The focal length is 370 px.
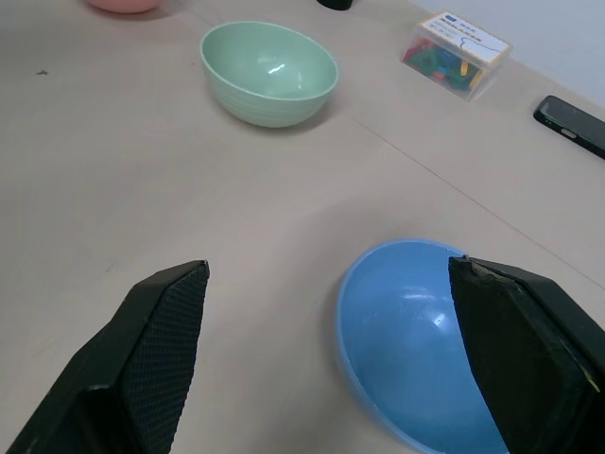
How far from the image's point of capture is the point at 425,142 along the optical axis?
0.42m

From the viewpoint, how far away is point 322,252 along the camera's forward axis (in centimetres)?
29.6

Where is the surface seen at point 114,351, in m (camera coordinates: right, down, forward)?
(-0.030, 0.021, 0.062)

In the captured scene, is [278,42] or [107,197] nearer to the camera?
[107,197]

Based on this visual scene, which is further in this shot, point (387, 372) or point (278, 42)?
point (278, 42)

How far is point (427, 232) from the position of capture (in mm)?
340

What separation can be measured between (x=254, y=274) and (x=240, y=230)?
0.04 metres

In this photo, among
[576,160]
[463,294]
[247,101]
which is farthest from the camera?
[576,160]

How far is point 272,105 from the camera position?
0.32 metres

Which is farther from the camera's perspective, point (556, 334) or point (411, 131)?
point (411, 131)

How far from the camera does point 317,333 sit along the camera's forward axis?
0.825 feet

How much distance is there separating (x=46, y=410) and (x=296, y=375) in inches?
7.50

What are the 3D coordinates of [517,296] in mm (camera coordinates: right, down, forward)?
(42, 13, 71)

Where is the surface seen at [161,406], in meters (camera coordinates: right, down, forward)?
(-0.026, 0.034, 0.070)

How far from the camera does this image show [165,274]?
0.09 m

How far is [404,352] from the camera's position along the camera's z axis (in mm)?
247

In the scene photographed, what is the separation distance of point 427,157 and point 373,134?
6.4cm

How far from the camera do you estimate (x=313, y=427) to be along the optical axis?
215 millimetres

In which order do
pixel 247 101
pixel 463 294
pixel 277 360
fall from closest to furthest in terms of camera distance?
pixel 463 294, pixel 277 360, pixel 247 101

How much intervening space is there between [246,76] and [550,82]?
20.34 inches

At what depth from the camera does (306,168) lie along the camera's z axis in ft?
1.16

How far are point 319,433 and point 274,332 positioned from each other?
2.57 inches

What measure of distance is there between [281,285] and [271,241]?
0.127ft
